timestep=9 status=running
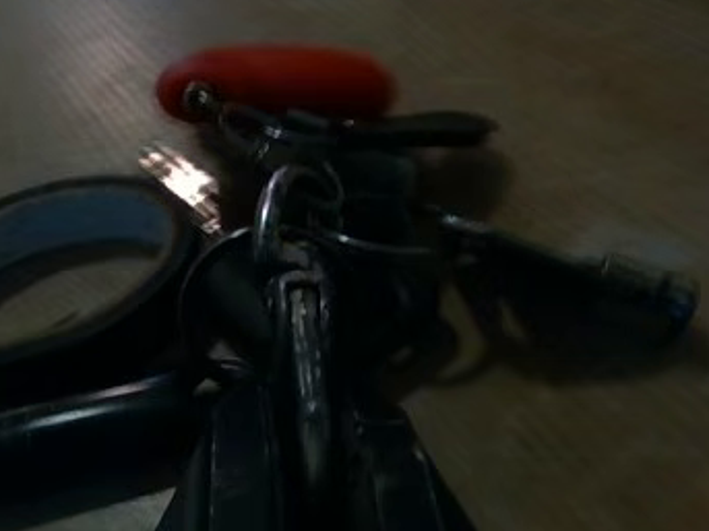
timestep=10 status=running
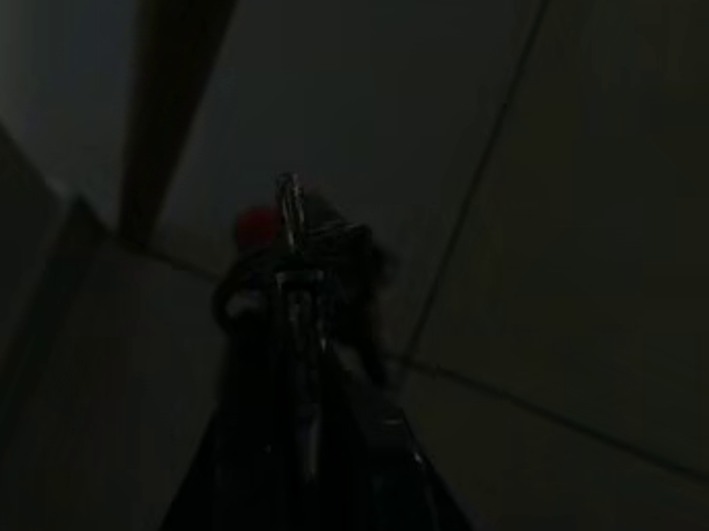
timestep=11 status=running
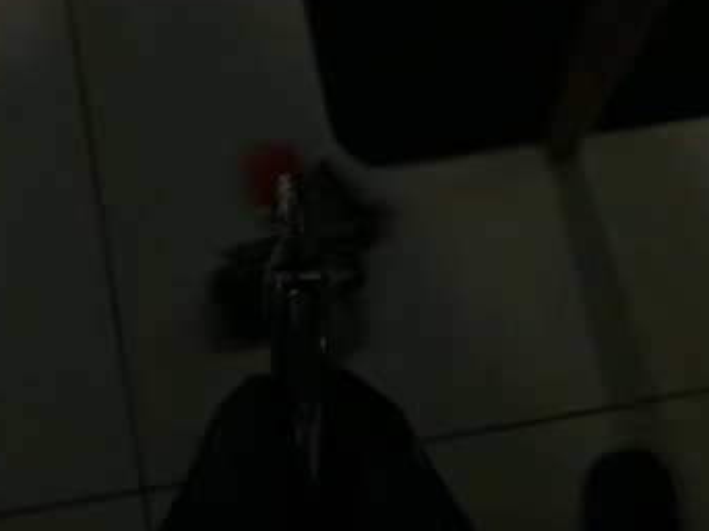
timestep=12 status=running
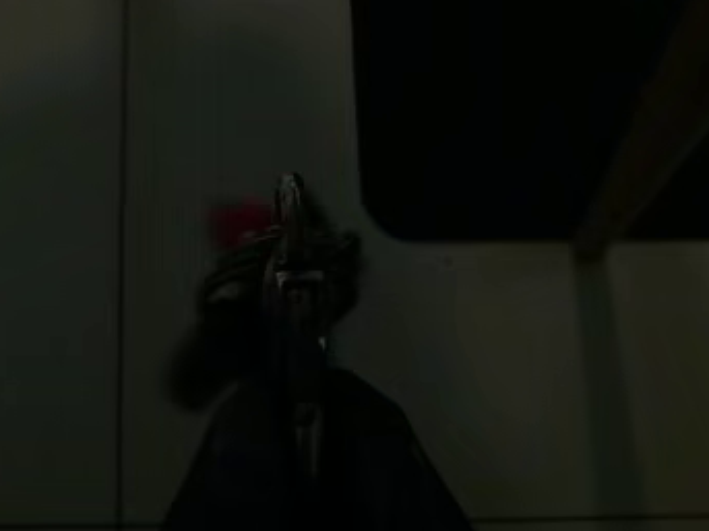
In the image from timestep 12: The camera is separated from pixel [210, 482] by 3.0 inches.
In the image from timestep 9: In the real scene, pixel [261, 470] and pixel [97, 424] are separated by 1.4 inches, point to point.
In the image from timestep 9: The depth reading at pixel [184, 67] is 6.4 inches.
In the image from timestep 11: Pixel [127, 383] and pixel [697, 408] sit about 18.2 inches from each other.
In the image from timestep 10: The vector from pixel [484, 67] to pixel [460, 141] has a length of 2.8 inches.
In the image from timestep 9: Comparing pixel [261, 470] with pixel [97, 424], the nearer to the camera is pixel [261, 470].
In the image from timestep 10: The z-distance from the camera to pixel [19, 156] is 18.8 inches.
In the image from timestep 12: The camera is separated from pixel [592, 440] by 27.4 inches.
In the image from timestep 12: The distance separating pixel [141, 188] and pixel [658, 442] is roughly 18.7 inches.
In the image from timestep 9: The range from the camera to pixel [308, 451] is 3.4 inches.
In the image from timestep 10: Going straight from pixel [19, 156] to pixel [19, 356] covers 6.5 inches.
